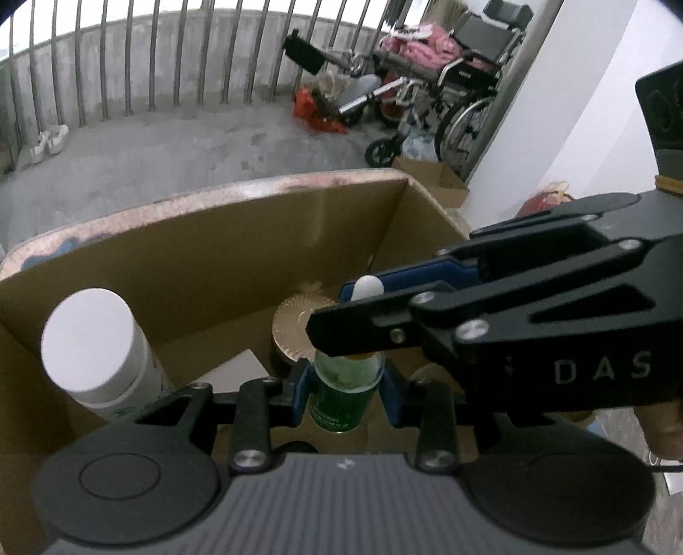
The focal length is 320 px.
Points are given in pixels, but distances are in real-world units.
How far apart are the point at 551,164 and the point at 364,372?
125.3 centimetres

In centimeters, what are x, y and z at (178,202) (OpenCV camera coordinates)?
(-9.5, -5.3, 16.2)

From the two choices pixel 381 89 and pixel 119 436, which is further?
pixel 381 89

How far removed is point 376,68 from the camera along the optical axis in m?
1.332

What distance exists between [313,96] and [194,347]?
3.768 feet

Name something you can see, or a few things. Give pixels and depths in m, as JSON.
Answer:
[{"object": "small dropper bottle", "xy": [343, 399], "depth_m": 0.126}, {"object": "tall white-capped bottle", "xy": [91, 341], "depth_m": 0.103}, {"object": "round gold lid", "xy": [294, 328], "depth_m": 0.230}, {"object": "open cardboard box", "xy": [205, 256], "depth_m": 0.183}]

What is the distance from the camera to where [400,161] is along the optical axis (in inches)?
51.15

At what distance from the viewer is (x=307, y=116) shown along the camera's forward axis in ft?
5.015

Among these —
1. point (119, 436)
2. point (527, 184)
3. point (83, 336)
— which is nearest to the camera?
point (119, 436)

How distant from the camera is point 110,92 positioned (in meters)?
1.200

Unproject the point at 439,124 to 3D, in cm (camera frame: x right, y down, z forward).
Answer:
(46.0, -81.5, 132.0)

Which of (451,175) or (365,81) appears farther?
(451,175)

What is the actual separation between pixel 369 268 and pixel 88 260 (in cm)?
23.2

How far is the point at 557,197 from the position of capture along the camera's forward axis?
102.4 centimetres

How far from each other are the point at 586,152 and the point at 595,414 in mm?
1334

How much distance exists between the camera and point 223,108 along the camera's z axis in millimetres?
1548

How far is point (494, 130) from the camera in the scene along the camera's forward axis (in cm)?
122.5

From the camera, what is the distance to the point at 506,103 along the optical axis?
1130 millimetres
